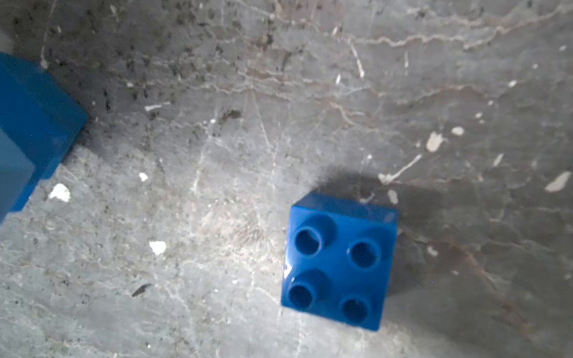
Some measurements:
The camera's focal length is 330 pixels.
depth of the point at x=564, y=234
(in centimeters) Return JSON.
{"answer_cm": 8.8}
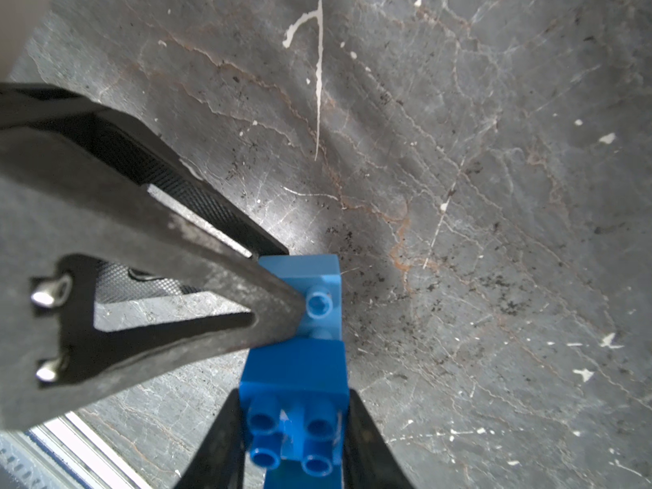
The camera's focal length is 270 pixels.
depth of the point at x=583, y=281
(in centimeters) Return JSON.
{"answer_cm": 17.2}
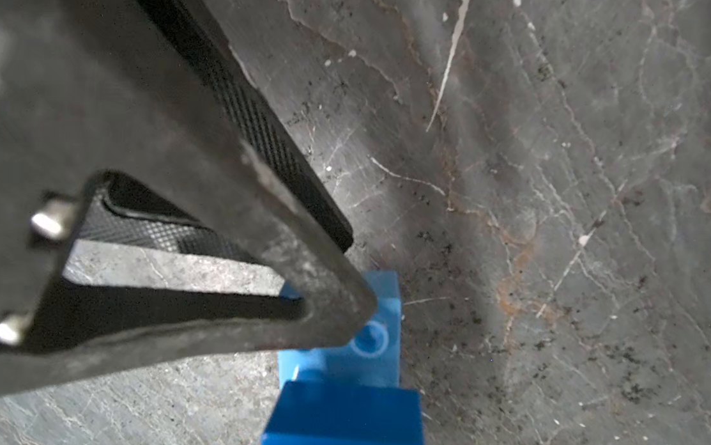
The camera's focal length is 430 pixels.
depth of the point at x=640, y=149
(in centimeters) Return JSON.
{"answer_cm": 16.6}
